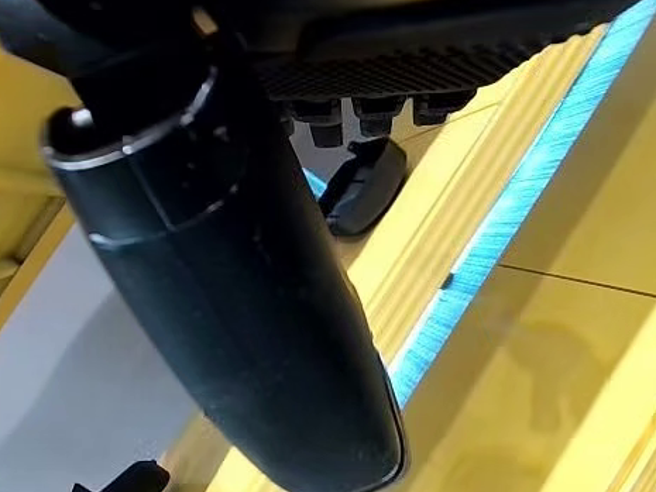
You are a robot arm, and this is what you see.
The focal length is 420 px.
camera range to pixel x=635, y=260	55.2 centimetres
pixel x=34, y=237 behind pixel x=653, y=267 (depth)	12.0 centimetres
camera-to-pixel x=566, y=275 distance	62.7 centimetres
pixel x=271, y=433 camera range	7.2 centimetres
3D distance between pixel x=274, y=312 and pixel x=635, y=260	64.1 centimetres
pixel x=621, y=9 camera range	5.2 centimetres
